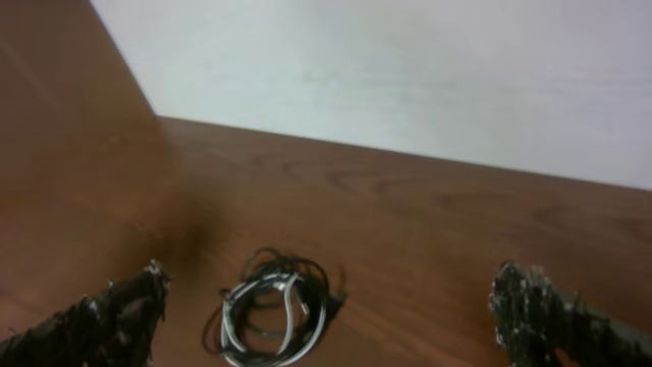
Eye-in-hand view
Q1. If I'm looking through this camera, how far away is point <229, 83>, in m?
A1. 0.761 m.

Q2. Distance of point <116, 144> from the lens, in m?
A2. 0.947 m.

Q3. Please tell me whether point <28, 269> or point <443, 262> is farther from the camera.
A3. Point <28, 269>.

